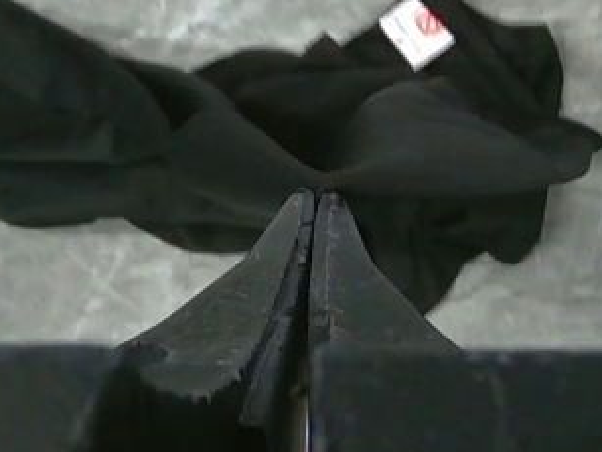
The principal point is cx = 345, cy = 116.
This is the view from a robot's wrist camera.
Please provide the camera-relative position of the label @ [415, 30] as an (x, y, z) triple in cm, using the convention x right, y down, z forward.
3.7, -4.4, 40.4

